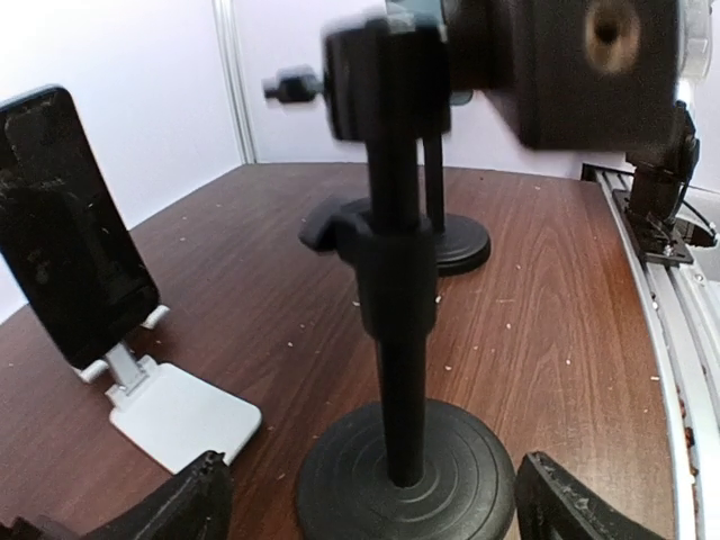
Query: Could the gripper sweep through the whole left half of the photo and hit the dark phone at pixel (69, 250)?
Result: Yes
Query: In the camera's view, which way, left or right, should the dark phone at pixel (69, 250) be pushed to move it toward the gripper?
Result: Right
